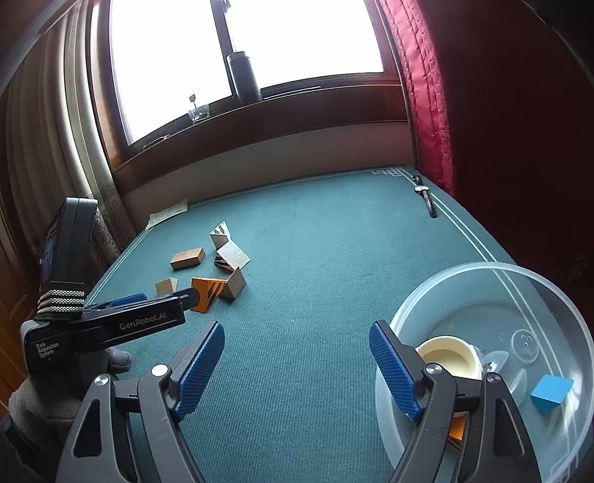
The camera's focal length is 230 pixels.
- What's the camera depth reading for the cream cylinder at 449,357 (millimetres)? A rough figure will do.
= 124
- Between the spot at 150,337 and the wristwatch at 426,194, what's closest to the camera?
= spot at 150,337
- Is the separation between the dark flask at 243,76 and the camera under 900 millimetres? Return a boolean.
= True
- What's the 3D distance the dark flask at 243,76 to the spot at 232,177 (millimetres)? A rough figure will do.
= 318
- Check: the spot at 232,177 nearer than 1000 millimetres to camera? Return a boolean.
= True
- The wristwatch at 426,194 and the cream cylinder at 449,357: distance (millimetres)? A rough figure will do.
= 310
